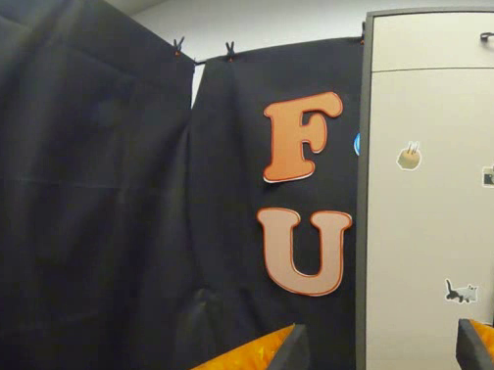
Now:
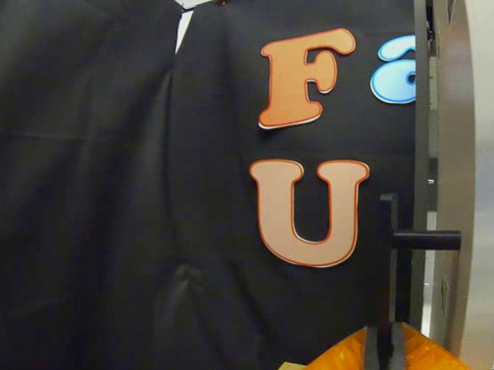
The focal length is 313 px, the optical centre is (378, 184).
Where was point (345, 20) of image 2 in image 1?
[334, 83]
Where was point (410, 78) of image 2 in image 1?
hidden
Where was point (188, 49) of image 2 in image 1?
[202, 104]
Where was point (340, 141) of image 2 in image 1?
[329, 194]
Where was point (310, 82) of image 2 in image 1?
[304, 143]
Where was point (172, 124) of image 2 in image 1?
[190, 173]
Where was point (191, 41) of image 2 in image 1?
[204, 97]
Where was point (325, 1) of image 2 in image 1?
[318, 63]
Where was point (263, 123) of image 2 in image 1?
[267, 178]
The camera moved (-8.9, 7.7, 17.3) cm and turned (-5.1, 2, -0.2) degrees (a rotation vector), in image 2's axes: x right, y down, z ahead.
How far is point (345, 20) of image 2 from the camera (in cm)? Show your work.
Match in image 1: (334, 83)
Lens distortion: too large to triangulate
Depth by eye ~ 85.6 cm
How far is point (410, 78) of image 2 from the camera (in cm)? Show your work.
Match in image 1: hidden, so can't triangulate
Depth by eye ~ 81.1 cm
